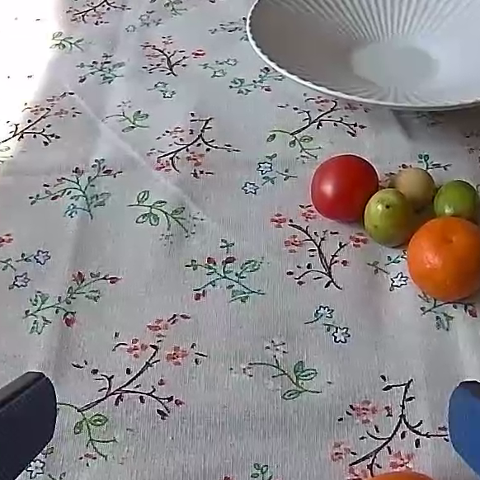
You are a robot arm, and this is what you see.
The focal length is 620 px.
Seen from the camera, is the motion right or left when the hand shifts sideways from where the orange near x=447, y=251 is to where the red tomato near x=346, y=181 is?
left
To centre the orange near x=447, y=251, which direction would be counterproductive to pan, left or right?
left
